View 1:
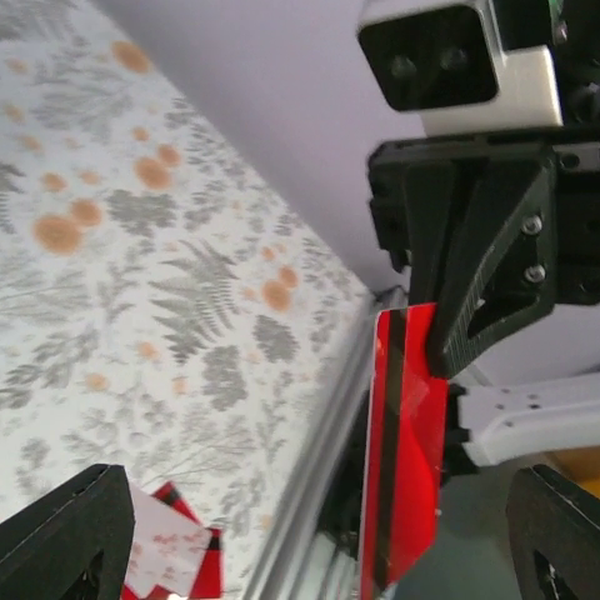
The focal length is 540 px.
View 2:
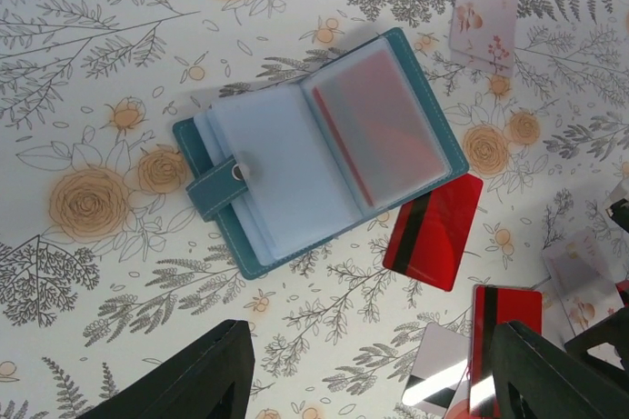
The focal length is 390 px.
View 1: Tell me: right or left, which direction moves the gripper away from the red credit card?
left

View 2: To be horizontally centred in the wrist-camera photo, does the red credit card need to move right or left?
left

